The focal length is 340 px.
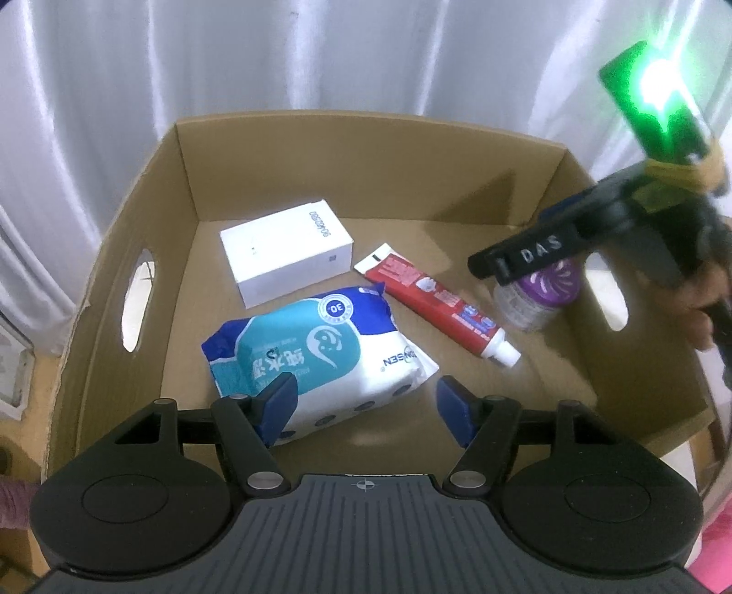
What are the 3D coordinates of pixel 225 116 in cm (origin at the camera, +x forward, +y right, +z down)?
(23.9, -12.3, -15.8)

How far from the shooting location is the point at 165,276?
23.7 cm

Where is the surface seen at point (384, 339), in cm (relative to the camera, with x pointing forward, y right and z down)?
(20.5, 0.7, 2.1)

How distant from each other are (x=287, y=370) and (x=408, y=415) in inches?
3.92

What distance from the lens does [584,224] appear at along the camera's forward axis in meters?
0.14

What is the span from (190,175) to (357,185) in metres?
0.16

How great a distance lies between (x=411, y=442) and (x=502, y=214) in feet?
0.85

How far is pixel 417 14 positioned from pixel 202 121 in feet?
0.73

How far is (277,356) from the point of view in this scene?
18.6cm

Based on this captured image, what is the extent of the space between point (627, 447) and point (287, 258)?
0.24 meters

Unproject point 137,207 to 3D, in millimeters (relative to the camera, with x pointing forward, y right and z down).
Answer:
(187, -159, -65)

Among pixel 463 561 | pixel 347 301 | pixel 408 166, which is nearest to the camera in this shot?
pixel 463 561

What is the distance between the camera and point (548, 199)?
1.082 ft

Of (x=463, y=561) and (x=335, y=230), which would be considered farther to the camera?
(x=335, y=230)

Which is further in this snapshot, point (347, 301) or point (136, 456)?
point (347, 301)

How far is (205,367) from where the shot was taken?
0.773ft

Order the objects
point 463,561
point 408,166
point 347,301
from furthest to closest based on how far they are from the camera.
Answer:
point 408,166
point 347,301
point 463,561

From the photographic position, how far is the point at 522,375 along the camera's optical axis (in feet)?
0.88

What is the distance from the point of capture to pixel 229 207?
30.5cm

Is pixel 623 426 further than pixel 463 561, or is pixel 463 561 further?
pixel 623 426

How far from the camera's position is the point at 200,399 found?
0.724ft

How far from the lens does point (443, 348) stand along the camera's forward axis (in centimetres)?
27.2

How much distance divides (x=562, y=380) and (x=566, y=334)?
51 millimetres
